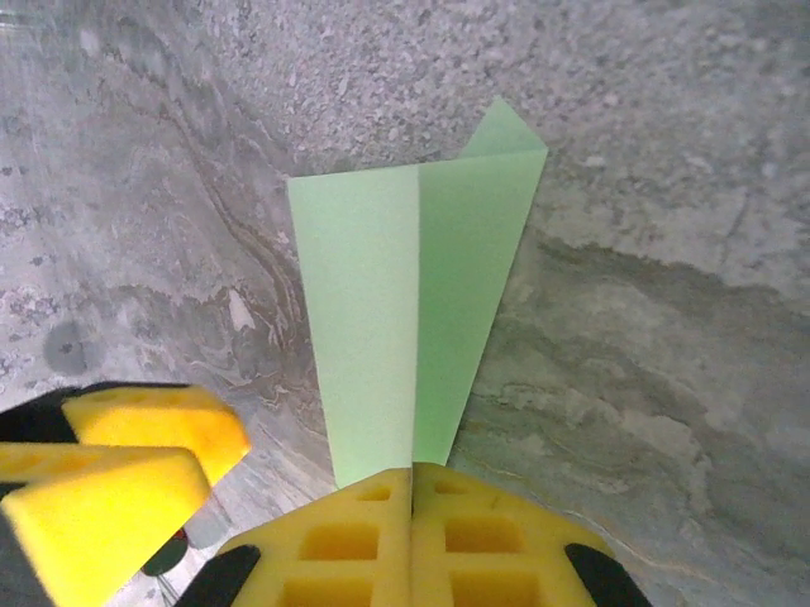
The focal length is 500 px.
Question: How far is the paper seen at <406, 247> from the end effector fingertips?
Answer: 5.5 centimetres.

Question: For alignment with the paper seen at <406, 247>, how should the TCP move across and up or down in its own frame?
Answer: Left 0.1 centimetres, up 3.4 centimetres.

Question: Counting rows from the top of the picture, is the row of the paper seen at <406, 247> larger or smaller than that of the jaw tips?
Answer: Smaller.

